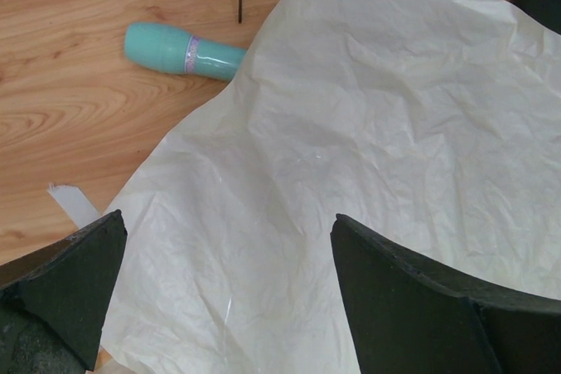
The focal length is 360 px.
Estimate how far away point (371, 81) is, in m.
0.35
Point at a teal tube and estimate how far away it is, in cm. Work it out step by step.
Position in the image: (160, 46)
Endpoints: (176, 73), (188, 33)
Size in pixels = √((188 − 176)² + (73 − 33)²) = 42 px
Physical size ≈ 3.8 cm
Distance = focal length × physical size / size in pixels = 360 × 3.8 / 42 = 32.6 cm
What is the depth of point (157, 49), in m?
0.34
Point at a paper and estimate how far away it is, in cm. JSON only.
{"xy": [389, 119], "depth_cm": 35.7}
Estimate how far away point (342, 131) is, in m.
0.35
